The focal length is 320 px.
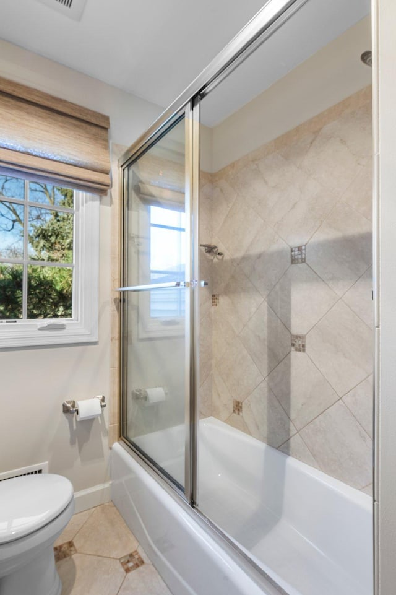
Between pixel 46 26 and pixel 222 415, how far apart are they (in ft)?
8.08

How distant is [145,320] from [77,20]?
1.50 meters

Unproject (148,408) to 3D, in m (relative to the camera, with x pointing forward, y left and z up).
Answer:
(1.72, 0.27, -0.60)

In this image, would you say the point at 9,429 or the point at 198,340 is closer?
the point at 198,340

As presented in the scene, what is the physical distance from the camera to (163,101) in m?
2.12

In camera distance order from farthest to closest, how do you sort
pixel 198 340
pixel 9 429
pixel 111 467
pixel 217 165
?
pixel 217 165, pixel 111 467, pixel 9 429, pixel 198 340

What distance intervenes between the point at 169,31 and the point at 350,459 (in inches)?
88.4

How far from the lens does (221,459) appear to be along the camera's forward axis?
6.64ft

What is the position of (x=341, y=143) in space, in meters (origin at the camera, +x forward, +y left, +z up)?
(1.54, -0.70, 0.75)

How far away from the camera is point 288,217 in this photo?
181 cm

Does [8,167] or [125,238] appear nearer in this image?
[8,167]

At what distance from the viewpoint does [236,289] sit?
2182mm

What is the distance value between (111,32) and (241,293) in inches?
62.5

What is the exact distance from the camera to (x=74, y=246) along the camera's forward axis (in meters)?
1.89

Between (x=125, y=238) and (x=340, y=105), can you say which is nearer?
(x=340, y=105)

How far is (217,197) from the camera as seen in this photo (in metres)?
2.37

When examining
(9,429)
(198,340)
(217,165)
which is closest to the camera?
(198,340)

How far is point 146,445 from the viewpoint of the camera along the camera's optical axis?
1.72 metres

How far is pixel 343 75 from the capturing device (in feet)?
5.09

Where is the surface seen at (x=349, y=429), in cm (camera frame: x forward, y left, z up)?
(148, -71, -62)

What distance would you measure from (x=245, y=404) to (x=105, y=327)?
103 centimetres

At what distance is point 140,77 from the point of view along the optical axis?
74.6 inches

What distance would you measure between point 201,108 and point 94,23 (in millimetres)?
705
